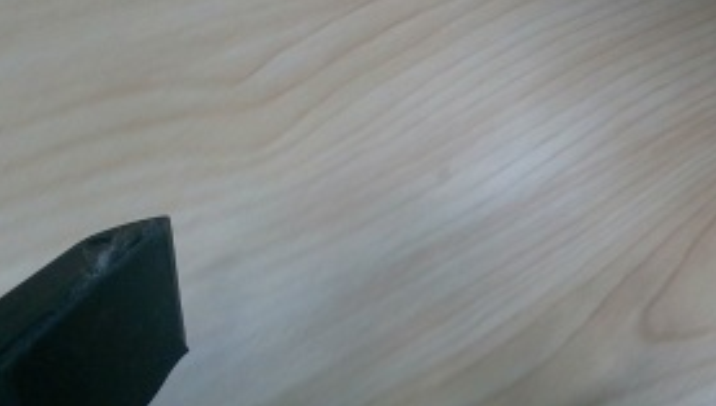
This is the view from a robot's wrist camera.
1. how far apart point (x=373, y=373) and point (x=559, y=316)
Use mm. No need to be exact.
46 mm.
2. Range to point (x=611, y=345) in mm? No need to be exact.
125 mm.
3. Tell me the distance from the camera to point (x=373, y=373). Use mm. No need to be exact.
124 mm.
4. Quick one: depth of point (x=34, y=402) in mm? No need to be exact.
62 mm.
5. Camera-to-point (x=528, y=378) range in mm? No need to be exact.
122 mm.
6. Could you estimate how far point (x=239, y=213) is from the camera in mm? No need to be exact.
146 mm.
